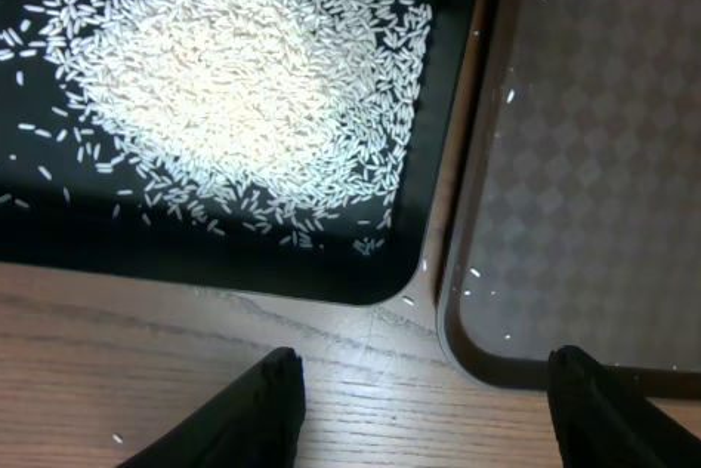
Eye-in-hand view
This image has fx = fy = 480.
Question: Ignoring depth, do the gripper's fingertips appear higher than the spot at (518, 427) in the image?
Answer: Yes.

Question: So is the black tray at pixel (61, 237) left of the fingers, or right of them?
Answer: Left.

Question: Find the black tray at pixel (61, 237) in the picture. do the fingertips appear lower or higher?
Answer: Lower.

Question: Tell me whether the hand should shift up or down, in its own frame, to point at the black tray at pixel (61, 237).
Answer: Down.

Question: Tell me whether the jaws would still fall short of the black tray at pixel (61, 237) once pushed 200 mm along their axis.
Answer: No.

